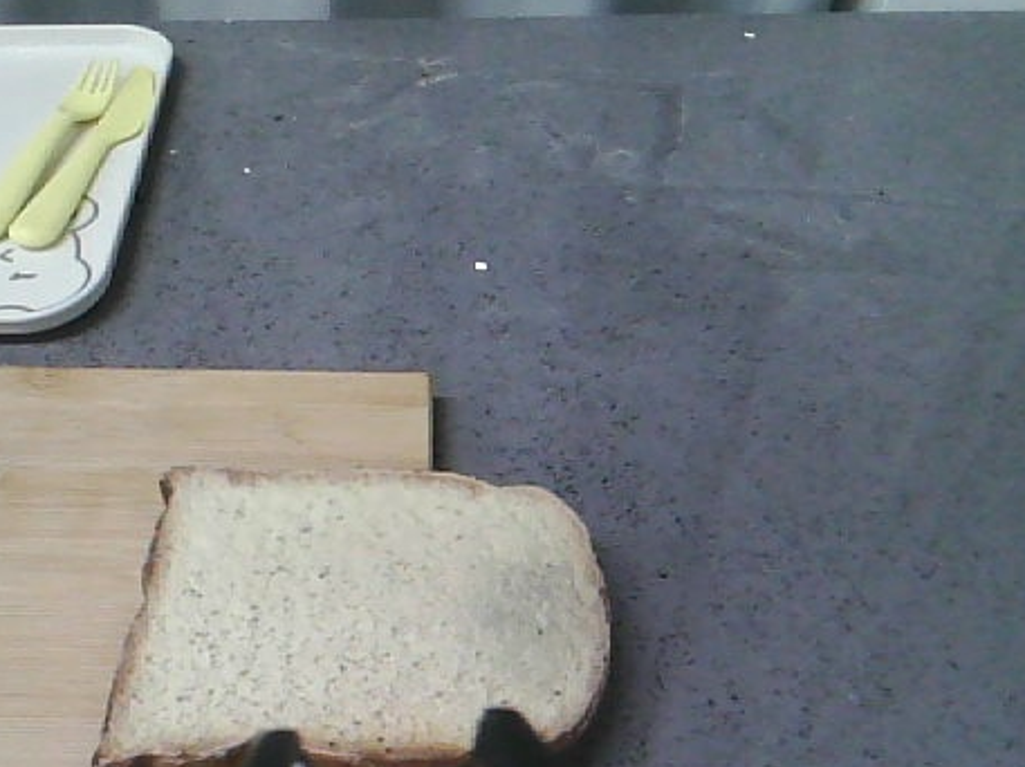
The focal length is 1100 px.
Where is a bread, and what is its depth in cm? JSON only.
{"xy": [357, 611], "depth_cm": 31.9}
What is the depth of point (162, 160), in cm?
55.1
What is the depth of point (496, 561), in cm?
33.0
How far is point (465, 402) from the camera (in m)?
0.426
